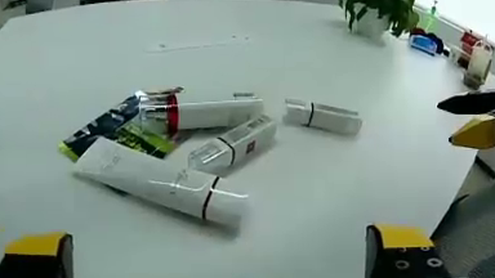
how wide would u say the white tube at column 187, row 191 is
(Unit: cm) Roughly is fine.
To grasp the white tube at column 187, row 191, the gripper must open about 4 cm.
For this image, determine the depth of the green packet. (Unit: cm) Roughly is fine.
Along the camera's viewing axis, the green packet is 34 cm out.
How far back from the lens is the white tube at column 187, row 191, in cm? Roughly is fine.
The white tube at column 187, row 191 has a depth from the camera of 24 cm.
